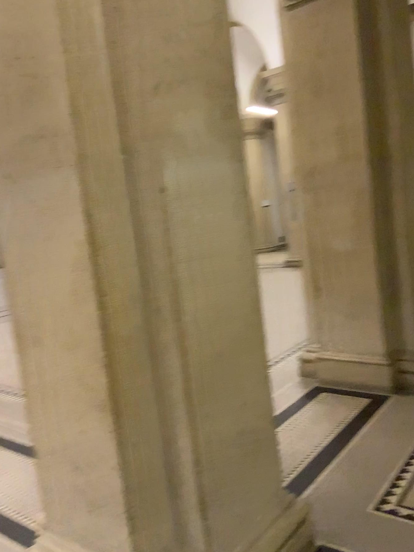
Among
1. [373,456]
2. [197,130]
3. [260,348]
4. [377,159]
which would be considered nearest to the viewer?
[197,130]

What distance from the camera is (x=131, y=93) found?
1645 mm

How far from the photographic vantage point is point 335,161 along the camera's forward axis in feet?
12.5

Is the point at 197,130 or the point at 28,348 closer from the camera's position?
the point at 197,130

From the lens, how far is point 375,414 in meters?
3.46

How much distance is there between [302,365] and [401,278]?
1117 millimetres

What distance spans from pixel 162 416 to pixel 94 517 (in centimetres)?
48

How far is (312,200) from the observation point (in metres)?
4.01

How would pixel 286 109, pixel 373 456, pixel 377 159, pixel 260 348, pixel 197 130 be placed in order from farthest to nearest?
pixel 286 109 > pixel 377 159 > pixel 373 456 > pixel 260 348 > pixel 197 130

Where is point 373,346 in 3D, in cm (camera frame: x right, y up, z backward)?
(130, -55, -391)

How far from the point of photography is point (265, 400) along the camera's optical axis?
2.17 metres

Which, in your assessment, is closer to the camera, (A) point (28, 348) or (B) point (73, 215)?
(B) point (73, 215)

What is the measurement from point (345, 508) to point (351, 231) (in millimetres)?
2054

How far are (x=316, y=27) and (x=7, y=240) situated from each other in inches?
116

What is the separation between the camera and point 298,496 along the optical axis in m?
2.61

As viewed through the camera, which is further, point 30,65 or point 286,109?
point 286,109

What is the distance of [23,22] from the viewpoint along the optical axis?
1668 mm

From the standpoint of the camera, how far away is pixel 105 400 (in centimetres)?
174

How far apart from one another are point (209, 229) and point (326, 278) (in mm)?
2346

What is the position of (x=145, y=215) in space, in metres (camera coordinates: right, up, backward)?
(-0.21, 0.21, -1.71)

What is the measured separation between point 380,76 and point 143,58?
266cm

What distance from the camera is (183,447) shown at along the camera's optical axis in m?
1.80

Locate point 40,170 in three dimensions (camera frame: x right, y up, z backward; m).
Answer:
(-0.59, 0.37, -1.74)
